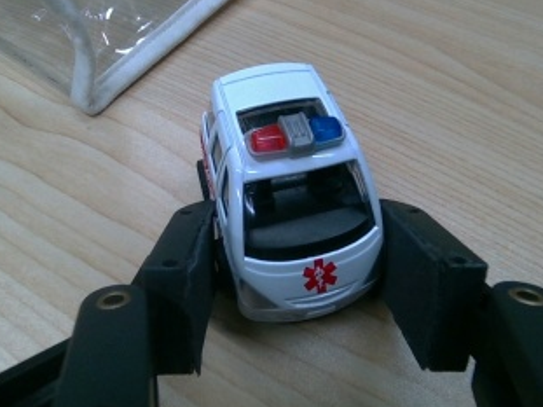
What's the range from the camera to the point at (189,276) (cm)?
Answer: 6.8 cm.
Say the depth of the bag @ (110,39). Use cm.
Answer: 16.5 cm.
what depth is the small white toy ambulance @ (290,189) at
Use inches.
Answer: 3.4 in.
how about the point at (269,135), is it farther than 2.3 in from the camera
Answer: Yes.
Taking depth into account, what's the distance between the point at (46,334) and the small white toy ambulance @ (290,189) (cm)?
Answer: 7.6 cm.
